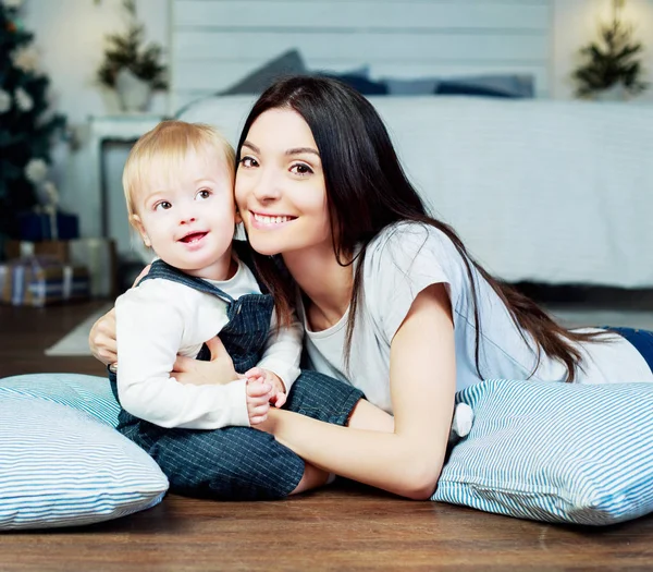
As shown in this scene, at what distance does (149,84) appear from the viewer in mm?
5301

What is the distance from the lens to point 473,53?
5.57 metres

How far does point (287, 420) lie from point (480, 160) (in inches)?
85.7

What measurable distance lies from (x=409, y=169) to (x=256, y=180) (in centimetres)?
199

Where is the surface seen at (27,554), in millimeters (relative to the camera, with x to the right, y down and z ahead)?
(-360, 322, 1063)

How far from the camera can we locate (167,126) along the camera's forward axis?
135 cm

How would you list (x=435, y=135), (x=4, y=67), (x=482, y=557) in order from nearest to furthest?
(x=482, y=557) < (x=435, y=135) < (x=4, y=67)

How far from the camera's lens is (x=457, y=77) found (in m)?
5.10

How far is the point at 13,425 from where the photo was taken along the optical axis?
4.15 ft

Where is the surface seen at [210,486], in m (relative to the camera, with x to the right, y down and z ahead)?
(-0.17, 0.29, 1.27)

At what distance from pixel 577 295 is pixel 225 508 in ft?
10.6

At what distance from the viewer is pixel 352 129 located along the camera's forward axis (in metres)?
1.38

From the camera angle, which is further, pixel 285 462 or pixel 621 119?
pixel 621 119

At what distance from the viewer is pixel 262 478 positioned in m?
1.27

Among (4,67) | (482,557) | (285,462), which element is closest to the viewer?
(482,557)

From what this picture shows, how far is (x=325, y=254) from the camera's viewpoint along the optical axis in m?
1.47

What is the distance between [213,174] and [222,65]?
14.4 feet

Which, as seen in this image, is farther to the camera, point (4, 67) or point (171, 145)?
point (4, 67)

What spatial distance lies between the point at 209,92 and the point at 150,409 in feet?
15.0

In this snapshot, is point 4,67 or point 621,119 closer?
point 621,119

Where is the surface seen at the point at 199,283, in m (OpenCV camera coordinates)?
(-0.19, 0.00, 1.33)

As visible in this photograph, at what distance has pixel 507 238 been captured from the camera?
329 cm

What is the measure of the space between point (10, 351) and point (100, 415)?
1.37 m
